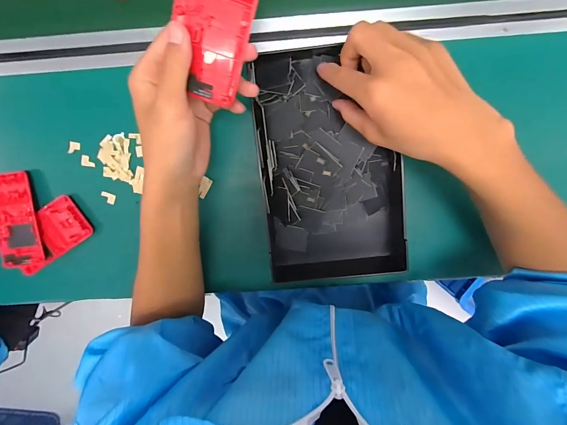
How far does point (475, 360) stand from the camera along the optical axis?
250 mm

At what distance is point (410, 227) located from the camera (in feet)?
1.36

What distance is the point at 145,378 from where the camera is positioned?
0.859ft

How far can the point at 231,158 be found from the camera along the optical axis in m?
0.42

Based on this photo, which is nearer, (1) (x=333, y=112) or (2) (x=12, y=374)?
(1) (x=333, y=112)

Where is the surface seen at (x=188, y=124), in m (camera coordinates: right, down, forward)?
(-0.079, -0.073, 0.254)

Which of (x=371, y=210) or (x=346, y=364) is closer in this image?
(x=346, y=364)

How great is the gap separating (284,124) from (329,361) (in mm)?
240

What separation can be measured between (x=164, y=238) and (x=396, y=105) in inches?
9.82

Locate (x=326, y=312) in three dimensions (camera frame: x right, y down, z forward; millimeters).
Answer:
(46, 105, 320)

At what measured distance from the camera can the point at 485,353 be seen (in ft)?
0.81

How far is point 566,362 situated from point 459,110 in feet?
0.70

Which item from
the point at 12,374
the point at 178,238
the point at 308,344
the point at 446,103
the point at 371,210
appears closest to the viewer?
the point at 446,103

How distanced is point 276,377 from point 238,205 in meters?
0.24

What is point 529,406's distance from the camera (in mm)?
210

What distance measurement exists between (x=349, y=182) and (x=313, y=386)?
0.22m

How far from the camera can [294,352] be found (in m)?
0.27

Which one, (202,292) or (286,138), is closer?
(286,138)

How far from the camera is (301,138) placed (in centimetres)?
34.9

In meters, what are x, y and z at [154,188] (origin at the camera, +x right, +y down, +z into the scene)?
(-0.120, -0.023, 0.283)

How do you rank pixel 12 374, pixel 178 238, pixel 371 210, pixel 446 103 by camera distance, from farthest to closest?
pixel 12 374 → pixel 371 210 → pixel 178 238 → pixel 446 103

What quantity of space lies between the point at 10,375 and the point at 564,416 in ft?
6.16

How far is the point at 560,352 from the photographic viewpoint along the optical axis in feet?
0.80
